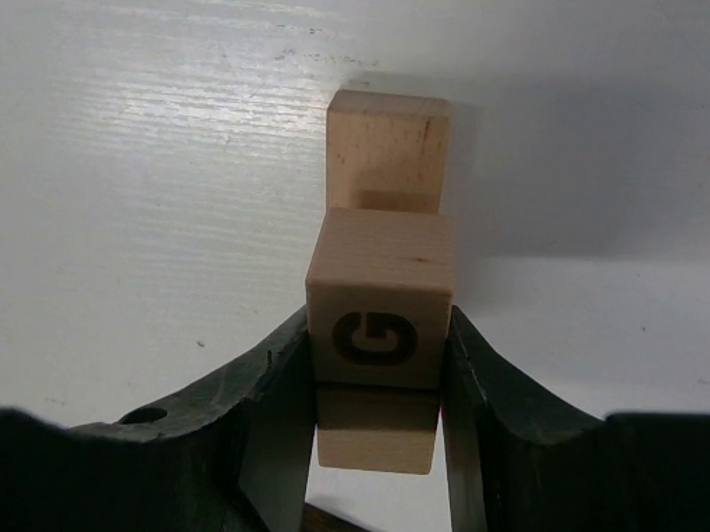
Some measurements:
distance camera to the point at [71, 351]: 8.4 in
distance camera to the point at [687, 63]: 4.9 in
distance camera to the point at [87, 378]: 8.7 in
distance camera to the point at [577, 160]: 5.7 in
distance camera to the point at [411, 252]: 4.7 in
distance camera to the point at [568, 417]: 2.9 in
